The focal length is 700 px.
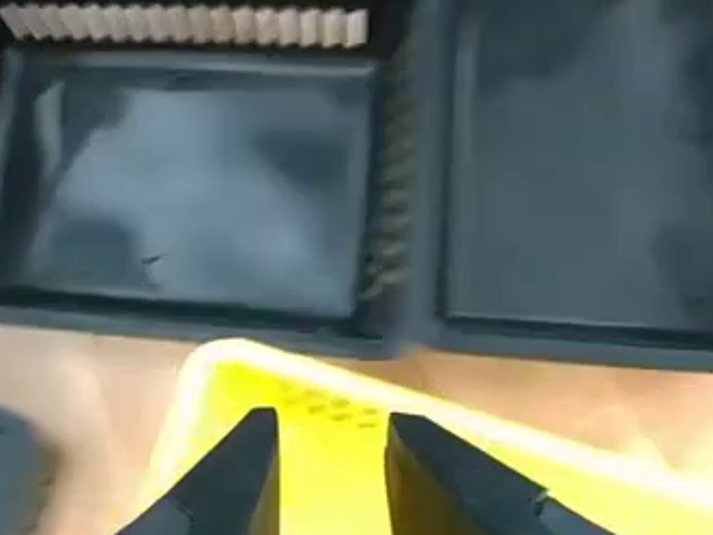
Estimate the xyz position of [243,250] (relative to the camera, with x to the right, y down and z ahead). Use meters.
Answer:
(-0.036, -0.005, 0.221)

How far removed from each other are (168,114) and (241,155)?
0.030m

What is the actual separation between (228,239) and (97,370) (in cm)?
5.9

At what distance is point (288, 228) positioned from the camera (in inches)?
8.75

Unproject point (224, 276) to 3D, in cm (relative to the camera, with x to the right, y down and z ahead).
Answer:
(-4.2, 0.3, 21.9)

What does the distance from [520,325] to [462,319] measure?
1.7cm

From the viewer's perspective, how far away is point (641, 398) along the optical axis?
8.18 inches

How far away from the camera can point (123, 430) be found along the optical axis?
20.9 centimetres

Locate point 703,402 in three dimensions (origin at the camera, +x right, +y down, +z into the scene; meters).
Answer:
(0.097, 0.039, 0.207)

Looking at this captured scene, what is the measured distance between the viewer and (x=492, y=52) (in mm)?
234

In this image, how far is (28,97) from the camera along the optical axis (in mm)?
237

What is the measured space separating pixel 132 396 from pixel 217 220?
63mm

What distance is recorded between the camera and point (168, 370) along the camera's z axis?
21.3cm

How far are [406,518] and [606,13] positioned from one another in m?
0.196

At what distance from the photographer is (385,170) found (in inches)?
8.22

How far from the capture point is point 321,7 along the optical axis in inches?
8.49

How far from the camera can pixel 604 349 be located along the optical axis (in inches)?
6.32

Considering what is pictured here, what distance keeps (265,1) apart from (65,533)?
174mm
